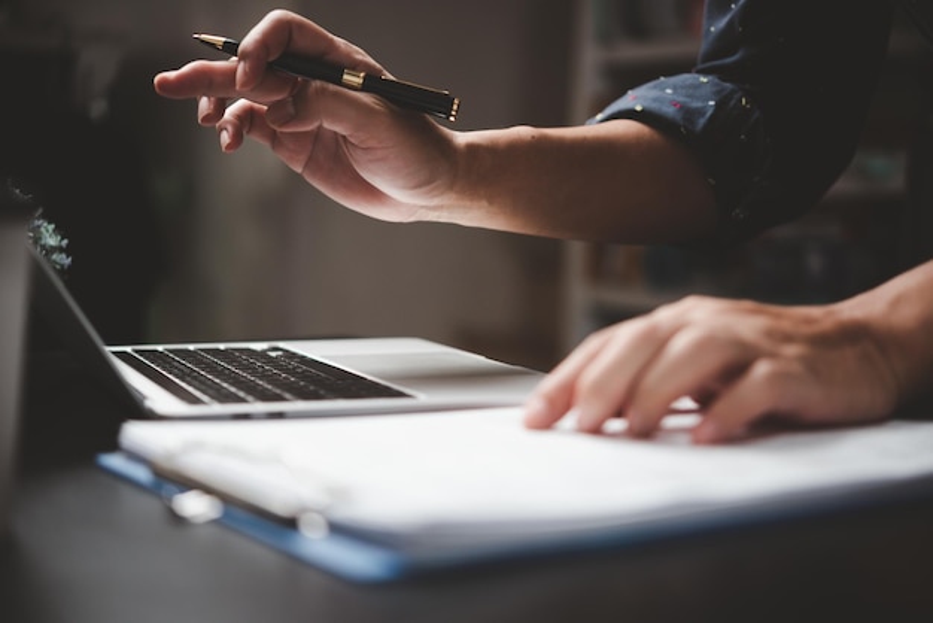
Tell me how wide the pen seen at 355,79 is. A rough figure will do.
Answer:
About 10 millimetres.
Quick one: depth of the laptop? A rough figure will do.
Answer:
About 853 millimetres.
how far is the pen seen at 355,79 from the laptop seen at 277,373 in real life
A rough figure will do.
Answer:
About 166 millimetres.
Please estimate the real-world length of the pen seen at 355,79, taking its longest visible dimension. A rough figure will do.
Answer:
About 152 millimetres.
